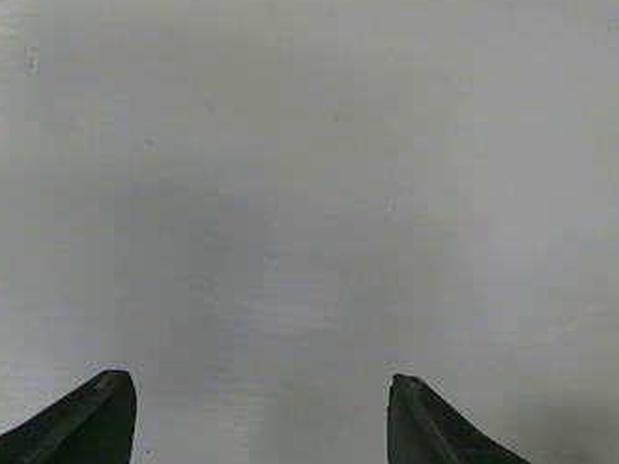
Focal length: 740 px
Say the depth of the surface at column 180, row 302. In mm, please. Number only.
294
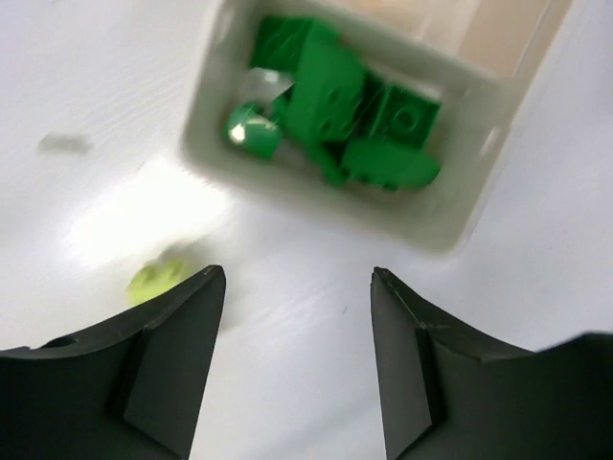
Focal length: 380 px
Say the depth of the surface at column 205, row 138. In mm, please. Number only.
182
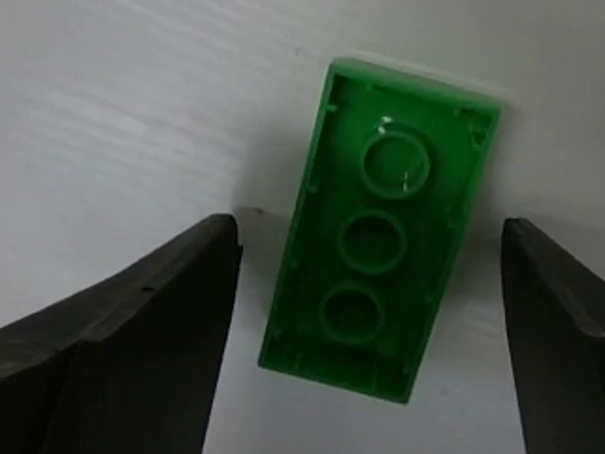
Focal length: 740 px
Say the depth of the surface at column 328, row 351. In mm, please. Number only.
155
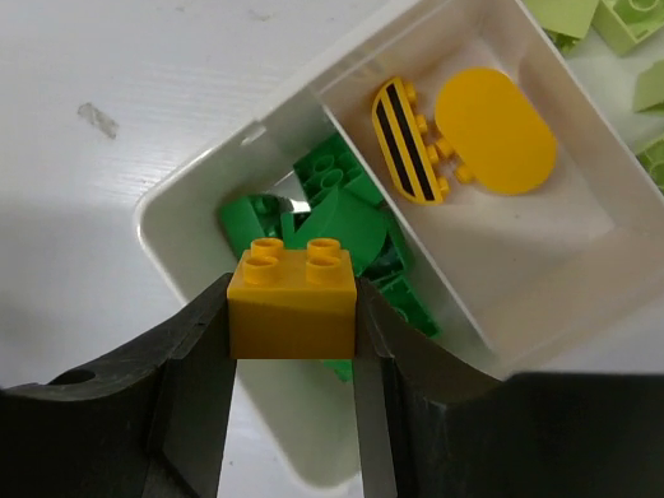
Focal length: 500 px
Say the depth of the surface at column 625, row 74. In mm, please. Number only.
247
